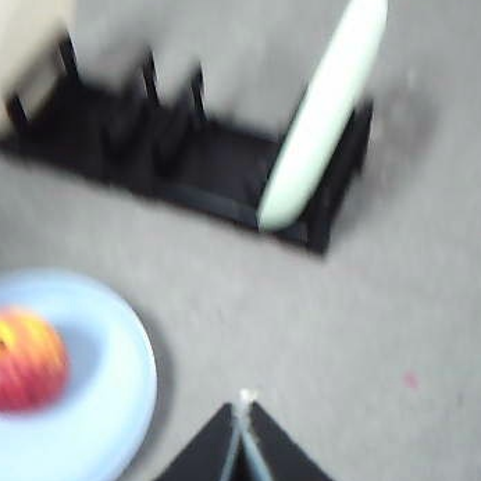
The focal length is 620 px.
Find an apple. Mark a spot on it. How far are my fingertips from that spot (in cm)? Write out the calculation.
Where the fingertips would meet: at (242, 417), depth ≈ 13.4 cm
Apple: at (7, 357), depth ≈ 41.6 cm
Forward = object depth - fingertip depth = 41.6 - 13.4 = 28.2 cm
Right of the fingertips ≈ -15.6 cm
Down from the fingertips ≈ 1.5 cm
Total distance = √(forward² + right² + down²) = √(28.2² + (-15.6)² + 1.5²) = 32.3 cm
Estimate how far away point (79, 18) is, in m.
0.73
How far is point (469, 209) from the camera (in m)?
0.56
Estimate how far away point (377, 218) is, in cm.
56.5
